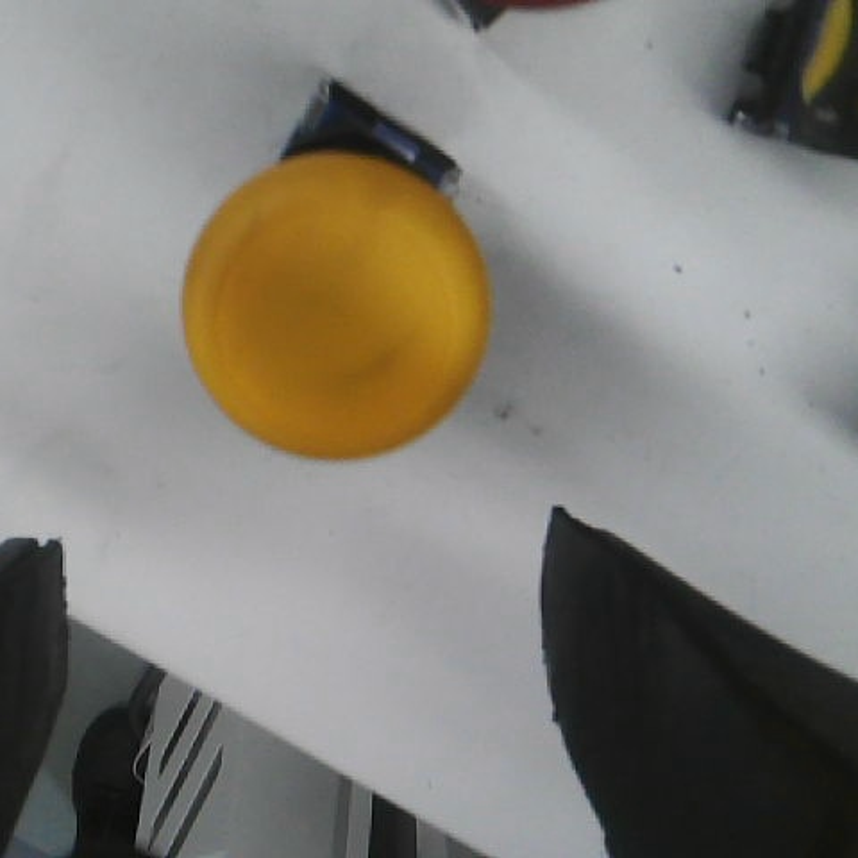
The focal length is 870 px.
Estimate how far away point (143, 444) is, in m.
0.197
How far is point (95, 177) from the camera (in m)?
0.175
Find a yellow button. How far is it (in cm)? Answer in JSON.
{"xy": [338, 295], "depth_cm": 10.4}
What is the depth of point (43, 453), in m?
0.200
